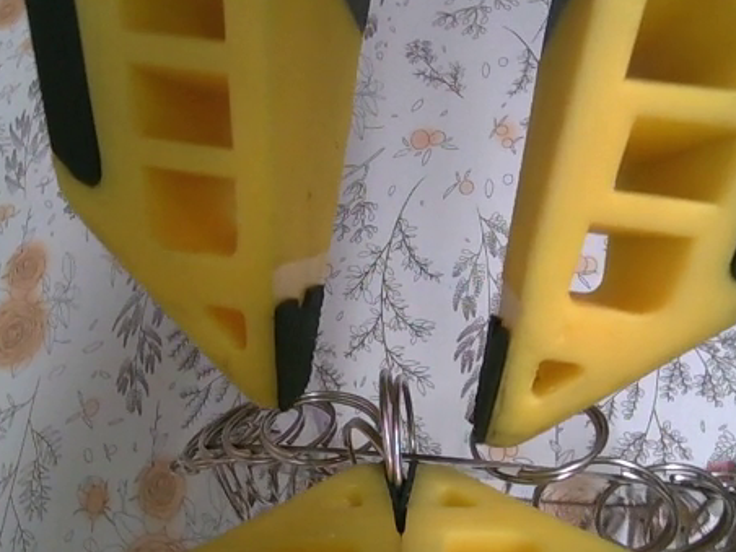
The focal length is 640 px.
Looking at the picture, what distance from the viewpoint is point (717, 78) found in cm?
6.0

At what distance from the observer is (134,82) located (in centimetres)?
6.5

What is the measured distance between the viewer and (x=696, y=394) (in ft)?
0.92

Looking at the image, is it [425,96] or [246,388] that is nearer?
[246,388]

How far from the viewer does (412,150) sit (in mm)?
363

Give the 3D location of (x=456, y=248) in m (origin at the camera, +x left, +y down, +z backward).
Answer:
(-0.047, -0.015, -0.334)

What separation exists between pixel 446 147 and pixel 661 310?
0.30m

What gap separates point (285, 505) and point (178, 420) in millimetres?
277

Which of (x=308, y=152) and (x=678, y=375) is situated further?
(x=678, y=375)

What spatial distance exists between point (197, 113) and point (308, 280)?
26mm

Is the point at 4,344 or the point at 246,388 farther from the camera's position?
the point at 4,344

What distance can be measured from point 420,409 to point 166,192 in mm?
250

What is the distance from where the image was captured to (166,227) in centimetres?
7.3

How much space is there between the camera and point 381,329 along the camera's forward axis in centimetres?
32.7

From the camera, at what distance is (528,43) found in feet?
1.22

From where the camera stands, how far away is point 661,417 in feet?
0.92

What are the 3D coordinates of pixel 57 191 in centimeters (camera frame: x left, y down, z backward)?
(20.2, -5.5, -41.8)

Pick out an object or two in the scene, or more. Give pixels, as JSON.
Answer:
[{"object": "keyring", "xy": [394, 420]}]
